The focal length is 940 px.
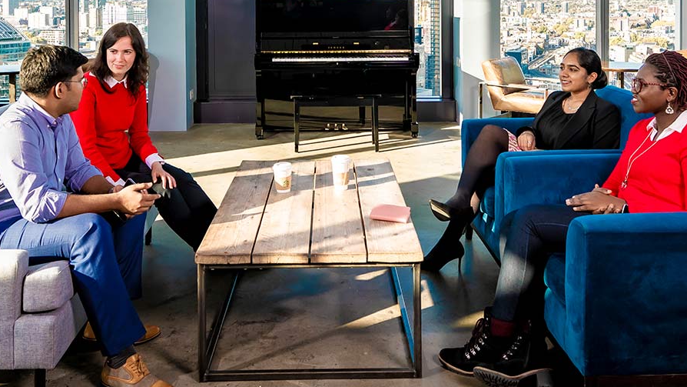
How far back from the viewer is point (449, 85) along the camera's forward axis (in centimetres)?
1059

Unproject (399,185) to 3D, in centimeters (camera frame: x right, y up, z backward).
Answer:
(41, 6, -680)

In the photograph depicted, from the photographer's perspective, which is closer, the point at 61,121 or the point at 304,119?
the point at 61,121

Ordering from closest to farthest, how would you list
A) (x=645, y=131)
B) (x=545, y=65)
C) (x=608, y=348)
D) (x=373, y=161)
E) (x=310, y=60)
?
(x=608, y=348) → (x=645, y=131) → (x=373, y=161) → (x=310, y=60) → (x=545, y=65)

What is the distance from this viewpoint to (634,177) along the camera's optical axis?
3.37 m

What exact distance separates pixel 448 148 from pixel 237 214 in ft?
16.4

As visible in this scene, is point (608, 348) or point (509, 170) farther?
point (509, 170)

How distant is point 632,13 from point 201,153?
5296 millimetres

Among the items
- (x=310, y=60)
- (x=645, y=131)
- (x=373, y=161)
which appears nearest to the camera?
(x=645, y=131)

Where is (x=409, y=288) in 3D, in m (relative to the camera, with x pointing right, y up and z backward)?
(0.30, -0.44, -4.38)

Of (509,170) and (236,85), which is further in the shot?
(236,85)

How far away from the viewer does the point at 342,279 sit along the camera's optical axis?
14.7ft

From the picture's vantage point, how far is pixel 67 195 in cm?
322

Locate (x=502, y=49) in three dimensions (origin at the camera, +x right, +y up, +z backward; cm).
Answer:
(170, 154, -1011)

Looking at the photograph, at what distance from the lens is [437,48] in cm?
1062

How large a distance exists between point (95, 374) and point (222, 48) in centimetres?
744

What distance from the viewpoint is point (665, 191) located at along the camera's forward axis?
10.5ft

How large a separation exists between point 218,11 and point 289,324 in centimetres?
704

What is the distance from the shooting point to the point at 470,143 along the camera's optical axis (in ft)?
17.3

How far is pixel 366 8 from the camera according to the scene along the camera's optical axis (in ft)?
30.5

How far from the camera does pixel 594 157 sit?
4128mm

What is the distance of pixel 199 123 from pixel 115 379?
294 inches

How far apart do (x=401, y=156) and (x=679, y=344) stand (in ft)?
17.5
